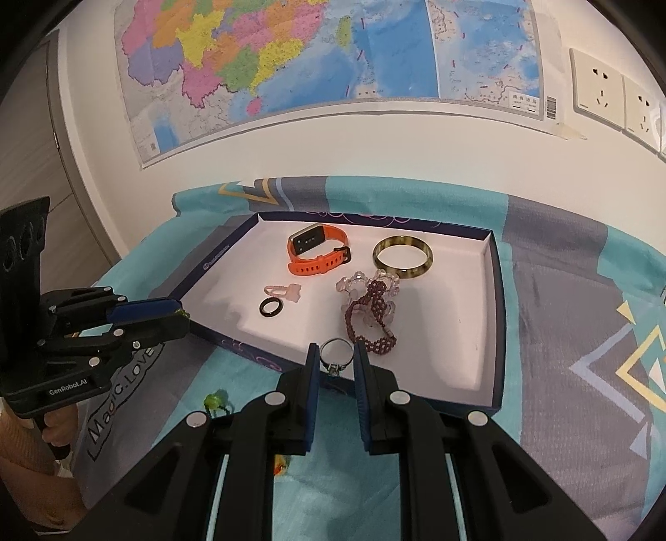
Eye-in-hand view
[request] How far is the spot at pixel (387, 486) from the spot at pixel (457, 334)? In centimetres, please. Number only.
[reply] 12.3
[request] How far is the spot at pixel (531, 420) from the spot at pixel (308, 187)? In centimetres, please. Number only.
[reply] 38.9
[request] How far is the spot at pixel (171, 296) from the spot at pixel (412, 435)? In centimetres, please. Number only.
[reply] 25.8
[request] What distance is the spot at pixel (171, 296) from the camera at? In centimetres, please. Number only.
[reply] 22.9
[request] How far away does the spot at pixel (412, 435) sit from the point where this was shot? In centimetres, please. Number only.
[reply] 6.1
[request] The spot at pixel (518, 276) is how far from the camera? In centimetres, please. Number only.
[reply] 21.0
